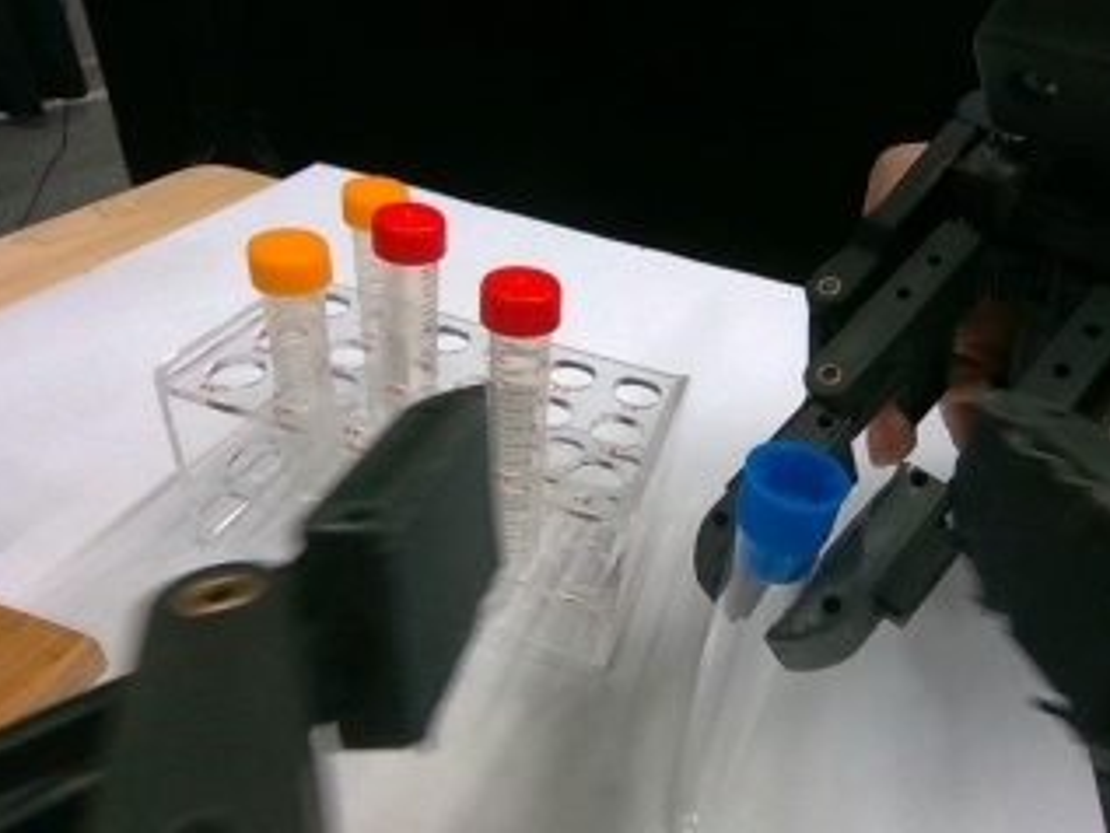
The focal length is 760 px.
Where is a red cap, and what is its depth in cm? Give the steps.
Position in the image: (519, 288)
Edges: (481, 301), (558, 301)
Size in the image = 558 - 481 = 77 px
Real size ≈ 1.9 cm
Distance from the camera = focal length × real size / size in the image = 760 × 1.9 / 77 = 18.8 cm
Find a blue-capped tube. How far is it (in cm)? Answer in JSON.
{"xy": [796, 477], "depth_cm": 12.0}
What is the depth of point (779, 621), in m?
0.127
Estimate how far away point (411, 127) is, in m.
1.194
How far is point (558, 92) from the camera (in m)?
1.047
